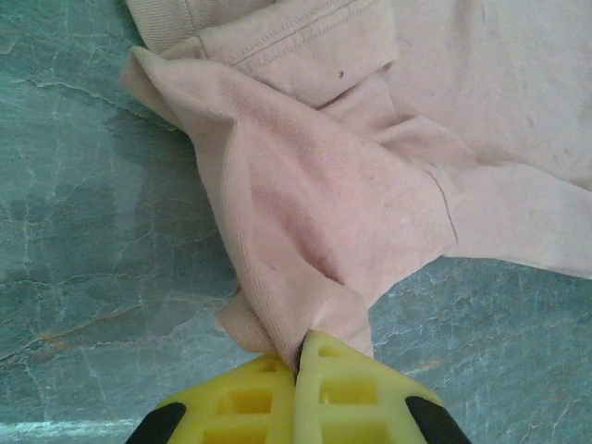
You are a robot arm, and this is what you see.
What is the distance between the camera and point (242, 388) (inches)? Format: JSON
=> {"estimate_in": 2.8}
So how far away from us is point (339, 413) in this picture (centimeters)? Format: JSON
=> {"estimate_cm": 6.0}
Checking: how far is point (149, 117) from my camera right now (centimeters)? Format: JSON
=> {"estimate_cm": 15.6}
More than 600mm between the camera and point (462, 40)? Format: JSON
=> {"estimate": false}
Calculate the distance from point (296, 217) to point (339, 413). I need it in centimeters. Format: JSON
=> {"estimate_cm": 8.8}
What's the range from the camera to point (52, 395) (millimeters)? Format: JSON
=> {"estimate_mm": 142}
